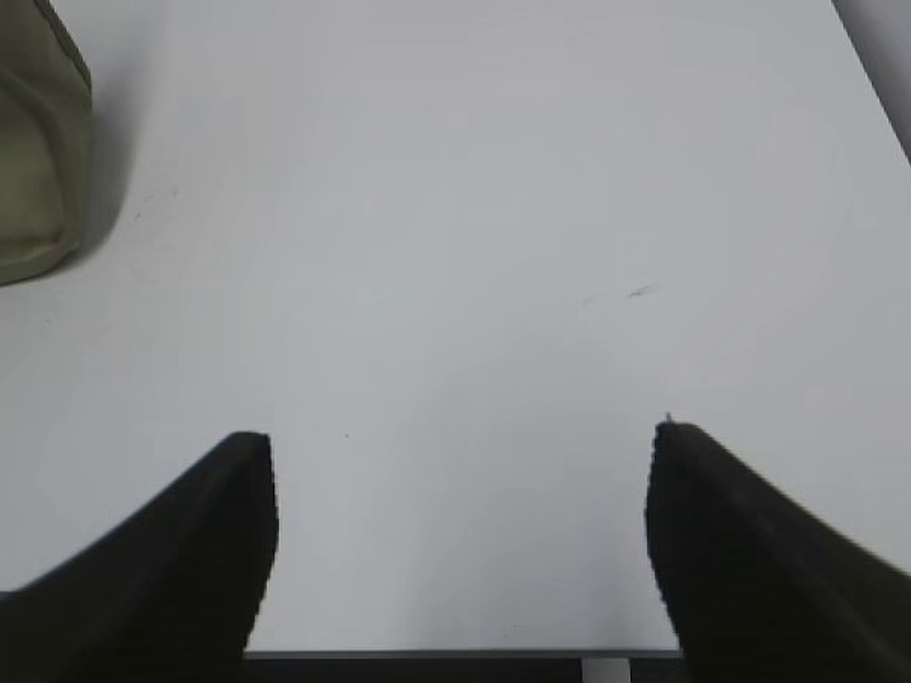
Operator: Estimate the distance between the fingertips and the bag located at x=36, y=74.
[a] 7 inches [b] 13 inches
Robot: [b]
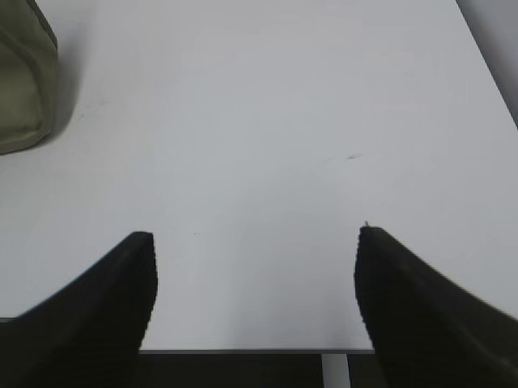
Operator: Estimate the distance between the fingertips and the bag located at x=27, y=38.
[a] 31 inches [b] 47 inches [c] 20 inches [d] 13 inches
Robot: [d]
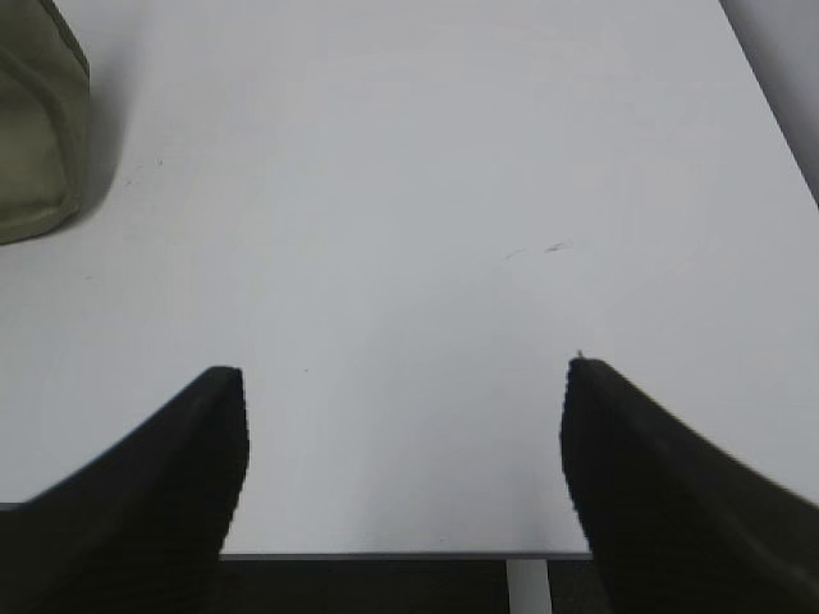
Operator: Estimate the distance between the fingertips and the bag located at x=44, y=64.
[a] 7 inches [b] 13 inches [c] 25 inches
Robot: [b]
